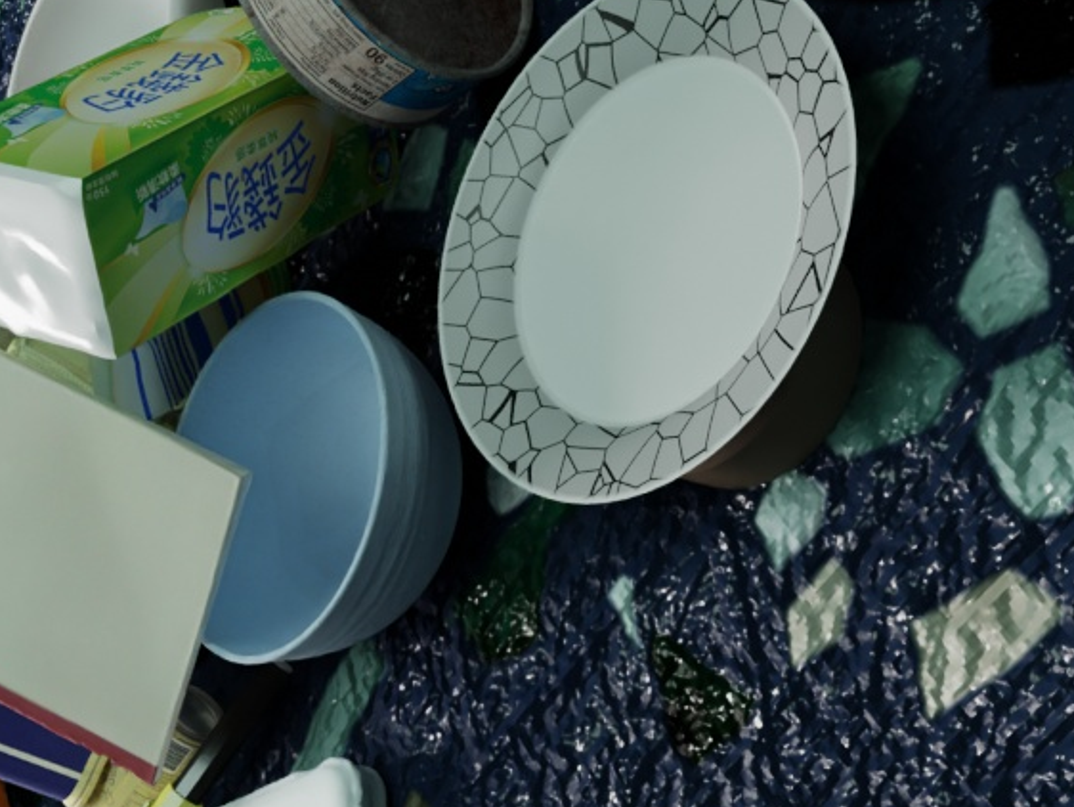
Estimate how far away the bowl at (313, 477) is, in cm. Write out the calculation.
Edges: (313, 292), (313, 658)
Actual size: about 15.1 cm
Size in the image = 658 - 292 = 366 px
Focal length: about 1750 px
Depth = focal length * actual size / size in the image = 1750 * 15.1 / 366 = 72.2 cm
